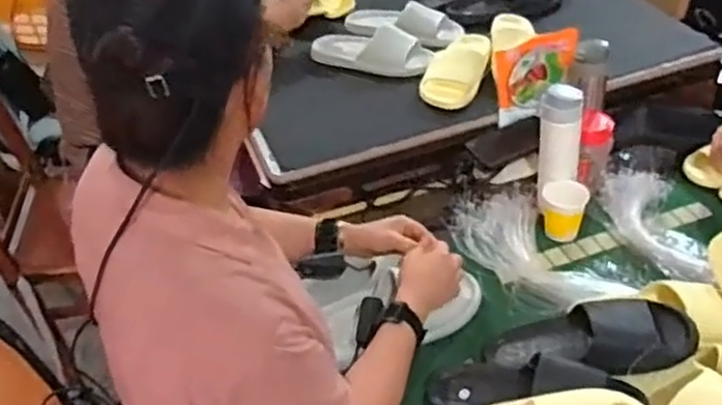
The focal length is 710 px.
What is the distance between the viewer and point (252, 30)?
2.136 feet

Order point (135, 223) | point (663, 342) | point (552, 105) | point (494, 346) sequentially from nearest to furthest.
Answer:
point (135, 223) → point (663, 342) → point (494, 346) → point (552, 105)

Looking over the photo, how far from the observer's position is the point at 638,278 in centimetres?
104.0

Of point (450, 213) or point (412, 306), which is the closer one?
point (412, 306)

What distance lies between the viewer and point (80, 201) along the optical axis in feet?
2.671

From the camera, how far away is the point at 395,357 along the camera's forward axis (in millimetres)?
884

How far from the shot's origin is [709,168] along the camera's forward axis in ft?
3.840

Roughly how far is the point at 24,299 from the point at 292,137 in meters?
0.710

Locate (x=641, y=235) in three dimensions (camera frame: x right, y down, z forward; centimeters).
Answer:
(43.4, 5.1, 108.8)

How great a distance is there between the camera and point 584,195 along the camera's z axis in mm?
1074

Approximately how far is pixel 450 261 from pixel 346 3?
817 mm

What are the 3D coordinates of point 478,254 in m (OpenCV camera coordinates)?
(0.185, 0.082, 1.120)

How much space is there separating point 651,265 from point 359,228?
0.441 m

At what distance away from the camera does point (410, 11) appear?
1426 mm

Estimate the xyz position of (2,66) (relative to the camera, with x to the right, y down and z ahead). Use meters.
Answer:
(-0.891, -0.337, 1.790)

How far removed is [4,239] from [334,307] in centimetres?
87.8

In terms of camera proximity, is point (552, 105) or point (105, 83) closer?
point (105, 83)

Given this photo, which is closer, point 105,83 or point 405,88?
point 105,83

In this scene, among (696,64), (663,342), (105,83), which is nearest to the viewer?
(105,83)

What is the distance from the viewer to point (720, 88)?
1382 mm

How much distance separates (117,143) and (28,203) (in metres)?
1.107

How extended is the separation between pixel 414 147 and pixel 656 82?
0.468 m

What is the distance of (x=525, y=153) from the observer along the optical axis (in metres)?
1.179
